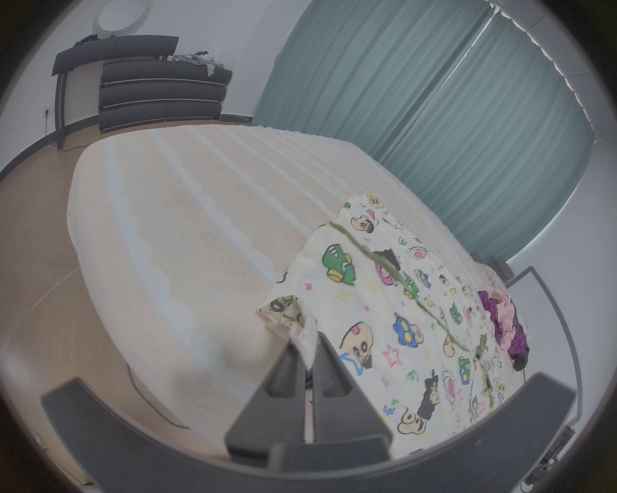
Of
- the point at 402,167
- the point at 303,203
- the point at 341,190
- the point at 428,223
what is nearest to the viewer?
the point at 303,203

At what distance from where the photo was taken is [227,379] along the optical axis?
0.08 meters

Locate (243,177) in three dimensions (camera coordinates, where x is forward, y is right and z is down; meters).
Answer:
(0.214, -0.090, -0.097)

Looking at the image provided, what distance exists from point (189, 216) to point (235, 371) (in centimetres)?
13.3

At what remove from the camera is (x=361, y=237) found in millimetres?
244

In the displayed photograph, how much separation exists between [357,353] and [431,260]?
0.34 m

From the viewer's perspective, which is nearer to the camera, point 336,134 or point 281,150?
point 281,150

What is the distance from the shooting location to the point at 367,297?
0.17m

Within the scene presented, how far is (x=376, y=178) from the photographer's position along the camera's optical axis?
0.65 meters

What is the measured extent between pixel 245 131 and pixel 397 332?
19.55 inches

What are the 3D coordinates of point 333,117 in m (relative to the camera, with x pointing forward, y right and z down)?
(1.392, 0.260, -1.276)

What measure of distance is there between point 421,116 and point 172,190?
1746mm

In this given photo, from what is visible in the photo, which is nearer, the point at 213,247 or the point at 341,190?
the point at 213,247

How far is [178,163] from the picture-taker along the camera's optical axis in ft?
0.55

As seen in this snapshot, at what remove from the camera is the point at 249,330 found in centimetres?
10.1

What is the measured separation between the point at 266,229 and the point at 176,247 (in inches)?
3.45

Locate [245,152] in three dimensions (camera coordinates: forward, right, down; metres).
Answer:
(0.266, -0.111, -0.168)

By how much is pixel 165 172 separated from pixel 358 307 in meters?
0.26

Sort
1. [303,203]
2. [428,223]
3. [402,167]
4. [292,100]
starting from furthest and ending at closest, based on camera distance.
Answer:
[292,100] > [402,167] > [428,223] > [303,203]

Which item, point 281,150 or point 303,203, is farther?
point 281,150

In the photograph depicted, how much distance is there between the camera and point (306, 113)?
1484 millimetres

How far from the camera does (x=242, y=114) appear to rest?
161.7cm

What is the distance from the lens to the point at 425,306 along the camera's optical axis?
8.48 inches
